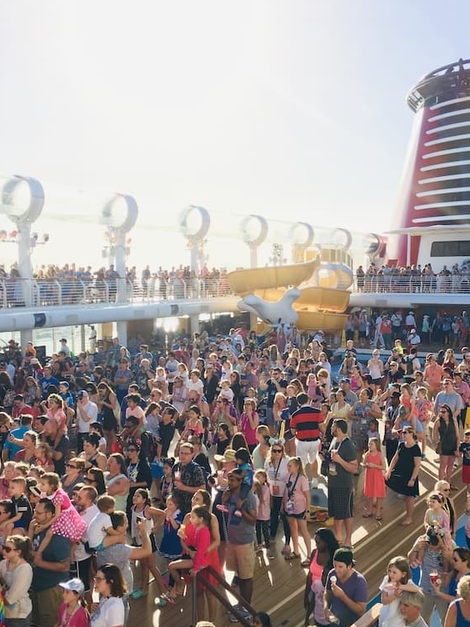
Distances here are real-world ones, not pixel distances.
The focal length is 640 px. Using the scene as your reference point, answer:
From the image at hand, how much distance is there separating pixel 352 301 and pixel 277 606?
67.0ft

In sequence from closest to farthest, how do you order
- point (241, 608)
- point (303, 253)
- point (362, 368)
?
point (241, 608) → point (362, 368) → point (303, 253)

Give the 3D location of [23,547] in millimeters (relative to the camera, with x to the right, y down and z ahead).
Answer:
(-1583, 1753, 4764)

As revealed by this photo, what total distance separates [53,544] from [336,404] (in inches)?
210

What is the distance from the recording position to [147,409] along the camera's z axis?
30.6ft

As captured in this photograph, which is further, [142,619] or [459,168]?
[459,168]

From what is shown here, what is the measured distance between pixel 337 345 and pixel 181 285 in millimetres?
6463

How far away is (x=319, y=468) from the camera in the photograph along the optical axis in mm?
10281

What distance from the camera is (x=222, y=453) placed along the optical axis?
8302mm

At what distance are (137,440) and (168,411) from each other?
588 millimetres

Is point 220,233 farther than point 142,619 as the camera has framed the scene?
Yes

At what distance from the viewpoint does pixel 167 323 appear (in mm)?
24327

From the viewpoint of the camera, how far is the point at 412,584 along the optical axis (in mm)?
4419

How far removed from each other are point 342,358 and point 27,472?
1463 cm

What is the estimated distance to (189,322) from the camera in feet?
81.8

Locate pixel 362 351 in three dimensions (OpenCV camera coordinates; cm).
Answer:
(455, 136, 2257)

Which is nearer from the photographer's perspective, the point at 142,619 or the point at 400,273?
the point at 142,619

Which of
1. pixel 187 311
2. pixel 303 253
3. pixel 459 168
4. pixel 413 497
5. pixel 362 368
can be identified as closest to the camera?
pixel 413 497

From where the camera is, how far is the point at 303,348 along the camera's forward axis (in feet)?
65.0

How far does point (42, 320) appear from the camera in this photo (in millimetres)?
17425

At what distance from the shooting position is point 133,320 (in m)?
21.5

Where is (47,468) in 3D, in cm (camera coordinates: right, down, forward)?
(-219, 182, 746)

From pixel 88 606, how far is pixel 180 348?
10.7 metres
